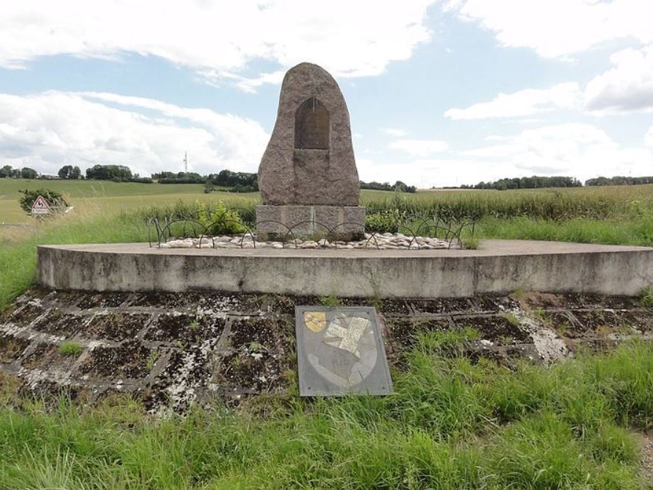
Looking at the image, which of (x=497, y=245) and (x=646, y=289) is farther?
(x=497, y=245)

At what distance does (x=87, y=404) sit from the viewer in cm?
266

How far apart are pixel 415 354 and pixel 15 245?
696 centimetres

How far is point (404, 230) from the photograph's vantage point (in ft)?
28.4

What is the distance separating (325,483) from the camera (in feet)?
6.67

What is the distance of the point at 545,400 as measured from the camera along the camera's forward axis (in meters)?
2.59

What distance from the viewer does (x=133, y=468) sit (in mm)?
2139

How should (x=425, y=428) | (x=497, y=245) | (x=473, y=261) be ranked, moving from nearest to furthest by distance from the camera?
1. (x=425, y=428)
2. (x=473, y=261)
3. (x=497, y=245)

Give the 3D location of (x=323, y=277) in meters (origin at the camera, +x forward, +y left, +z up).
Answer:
(3.42, 0.02, -0.24)

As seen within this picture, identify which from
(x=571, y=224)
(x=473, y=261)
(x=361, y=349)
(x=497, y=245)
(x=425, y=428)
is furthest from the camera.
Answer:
(x=571, y=224)

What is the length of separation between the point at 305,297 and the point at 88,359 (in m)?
1.54

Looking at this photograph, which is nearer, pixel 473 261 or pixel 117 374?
pixel 117 374

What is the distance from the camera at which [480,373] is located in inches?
114

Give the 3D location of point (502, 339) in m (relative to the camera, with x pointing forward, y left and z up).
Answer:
(3.28, -1.27, -0.68)

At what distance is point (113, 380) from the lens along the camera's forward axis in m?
2.82

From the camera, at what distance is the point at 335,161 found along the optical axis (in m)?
6.17

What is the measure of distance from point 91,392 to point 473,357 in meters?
2.49

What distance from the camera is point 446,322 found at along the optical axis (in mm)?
3355

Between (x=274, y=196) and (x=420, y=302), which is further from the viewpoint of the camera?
(x=274, y=196)

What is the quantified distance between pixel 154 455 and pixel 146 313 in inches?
51.3

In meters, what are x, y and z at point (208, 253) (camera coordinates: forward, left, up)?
(3.67, 0.97, -0.07)

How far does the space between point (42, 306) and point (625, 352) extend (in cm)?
436

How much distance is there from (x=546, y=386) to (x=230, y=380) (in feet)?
6.26
